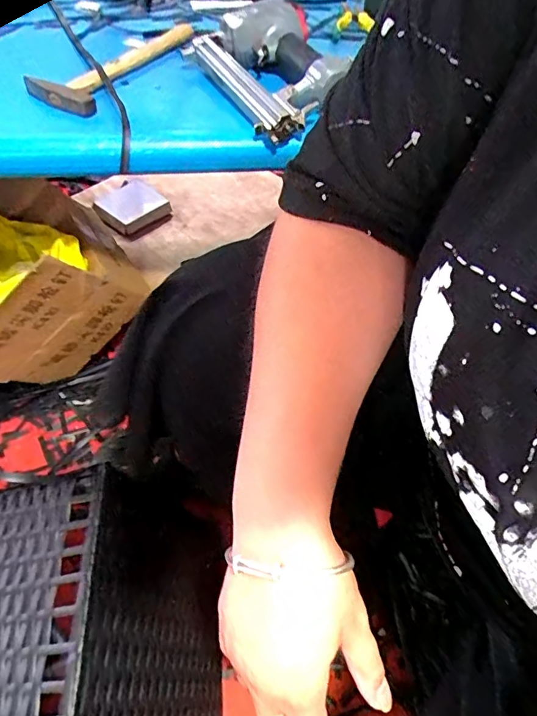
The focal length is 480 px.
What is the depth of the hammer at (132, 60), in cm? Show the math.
Opposite edges: (26, 90), (193, 35)
Real size parallel to the image plane ≈ 22.3 cm
Size in pixels = √((193 − 26)² + (90 − 35)²) = 176 px
Depth = focal length × real size ÷ size in pixels = 480 × 22.3 ÷ 176 = 60.8 cm
